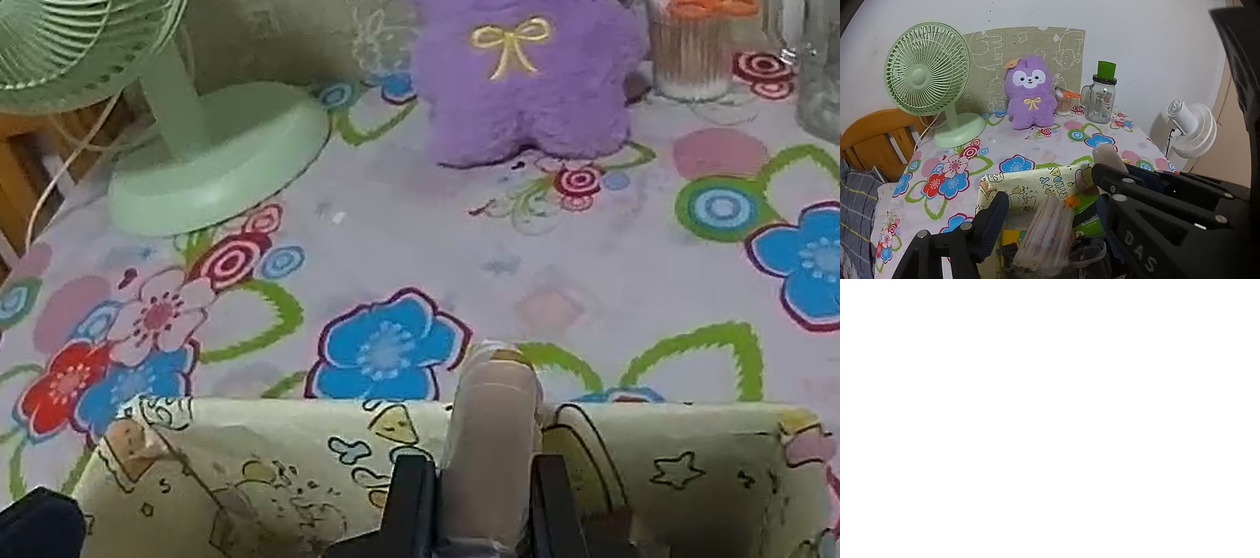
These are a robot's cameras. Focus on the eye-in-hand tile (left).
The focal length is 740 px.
> Edge to edge, how wide is the soft beige-and-grey roll located at <497, 432>? Tell me briefly.
Approximately 13 mm.
